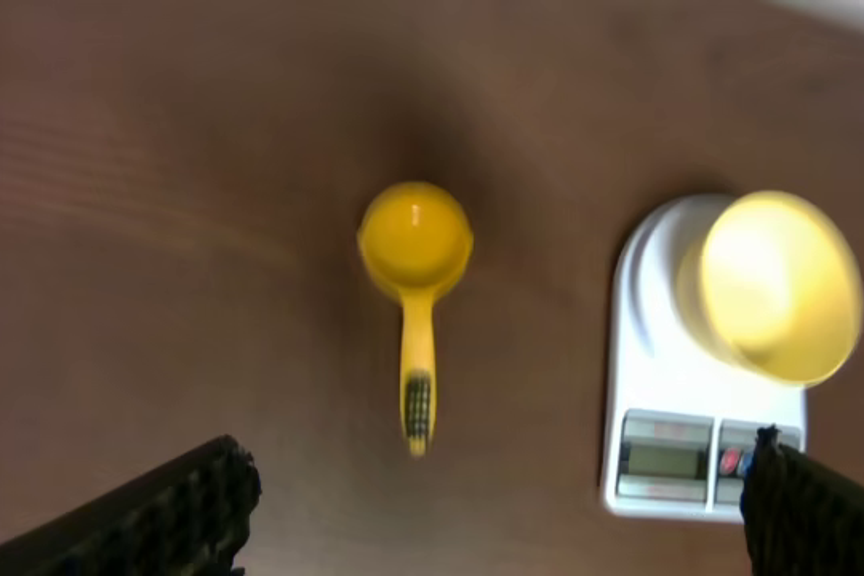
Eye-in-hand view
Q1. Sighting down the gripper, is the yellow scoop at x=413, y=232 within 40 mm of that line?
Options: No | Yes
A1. No

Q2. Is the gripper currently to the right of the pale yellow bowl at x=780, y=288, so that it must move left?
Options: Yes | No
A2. No

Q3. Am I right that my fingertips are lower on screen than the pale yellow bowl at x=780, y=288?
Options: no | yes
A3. yes

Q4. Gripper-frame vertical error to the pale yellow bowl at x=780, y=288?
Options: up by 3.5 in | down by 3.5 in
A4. down by 3.5 in

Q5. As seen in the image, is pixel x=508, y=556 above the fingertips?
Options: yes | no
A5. no

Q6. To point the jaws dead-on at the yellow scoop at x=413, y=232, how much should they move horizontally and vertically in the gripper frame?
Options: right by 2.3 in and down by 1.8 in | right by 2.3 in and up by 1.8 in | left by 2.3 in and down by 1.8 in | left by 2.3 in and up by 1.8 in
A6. left by 2.3 in and down by 1.8 in

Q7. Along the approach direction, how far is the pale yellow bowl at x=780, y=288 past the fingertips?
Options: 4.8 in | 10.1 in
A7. 10.1 in

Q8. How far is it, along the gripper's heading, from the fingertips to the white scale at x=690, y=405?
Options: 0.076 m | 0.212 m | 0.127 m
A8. 0.212 m

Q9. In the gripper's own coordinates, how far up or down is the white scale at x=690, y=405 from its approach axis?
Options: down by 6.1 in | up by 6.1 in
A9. down by 6.1 in

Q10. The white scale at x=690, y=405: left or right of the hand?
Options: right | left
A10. right

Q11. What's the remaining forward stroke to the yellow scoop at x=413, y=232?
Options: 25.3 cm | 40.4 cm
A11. 25.3 cm

